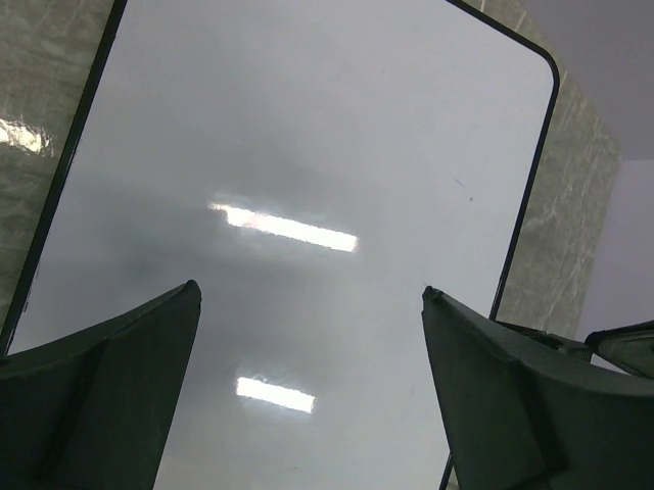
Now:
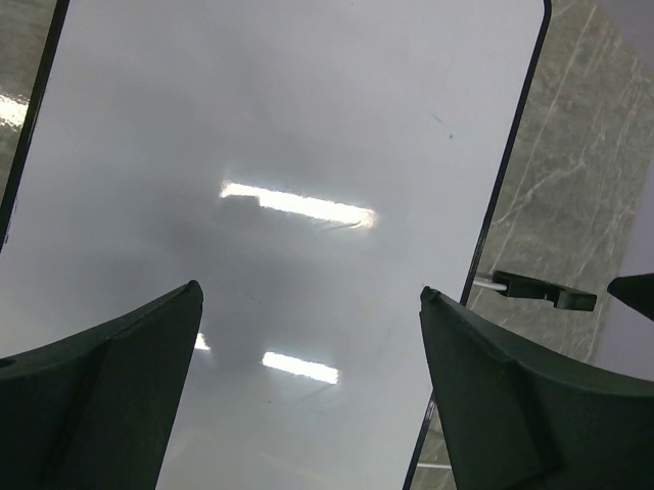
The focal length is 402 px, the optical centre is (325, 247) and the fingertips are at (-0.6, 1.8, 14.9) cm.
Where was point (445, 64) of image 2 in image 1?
[463, 133]
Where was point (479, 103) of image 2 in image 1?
[493, 171]
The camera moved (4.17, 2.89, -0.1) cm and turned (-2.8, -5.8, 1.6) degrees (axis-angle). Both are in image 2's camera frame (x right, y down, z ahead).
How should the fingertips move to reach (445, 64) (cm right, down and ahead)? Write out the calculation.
Same point in image 1: (463, 133)
Lens distortion: small
Without the rotation = (463, 133) rotated by (2.8, 5.8, -1.6) degrees = (509, 102)
Disparity in x = 509 - 445 = 64 px
Pixels from centre = 509 - 325 = 184 px
Depth = (focal length * move right - pixels from centre * move ahead) / disparity = (402 * 4.17 - 184 * (-0.1)) / 64 = (1676.34 - (-18.4)) / 64 = 1694.74 / 64 = 26.5 cm
Right of the camera ≈ 8.0 cm
Down from the camera ≈ -12.3 cm
Offset = (right, down, depth) - fingertips = (8.0, -12.3, 26.5) - (-0.6, 1.8, 14.9) = (8.6, -14.1, 11.6) cm
Would closing now pinch that exact spot? no
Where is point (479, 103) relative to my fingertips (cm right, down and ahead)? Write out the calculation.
Same point in image 1: (493, 171)
Lens distortion: small
Without the rotation = (493, 171) rotated by (2.8, 5.8, -1.6) degrees = (543, 141)
Disparity in x = 543 - 479 = 64 px
Pixels from centre = 543 - 325 = 218 px
Depth = (focal length * move right - pixels from centre * move ahead) / disparity = (402 * 4.17 - 218 * (-0.1)) / 64 = (1676.34 - (-21.8)) / 64 = 1698.14 / 64 = 26.5 cm
Right of the camera = (x - centre x) * depth / focal length = (479 - 325) * 26.5 / 402 = 10.2 cm
Down from the camera = (y - centre y) * depth / focal length = (103 - 247) * 26.5 / 402 = -9.5 cm
Offset = (right, down, depth) - fingertips = (10.2, -9.5, 26.5) - (-0.6, 1.8, 14.9) = (10.8, -11.3, 11.6) cm
Would closing now pinch that exact spot? no
